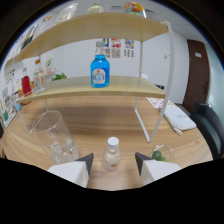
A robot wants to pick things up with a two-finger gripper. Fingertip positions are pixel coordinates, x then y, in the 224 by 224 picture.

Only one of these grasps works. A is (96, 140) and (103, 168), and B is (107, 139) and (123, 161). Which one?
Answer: B

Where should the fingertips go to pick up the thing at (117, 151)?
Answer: [[93, 154], [131, 151]]

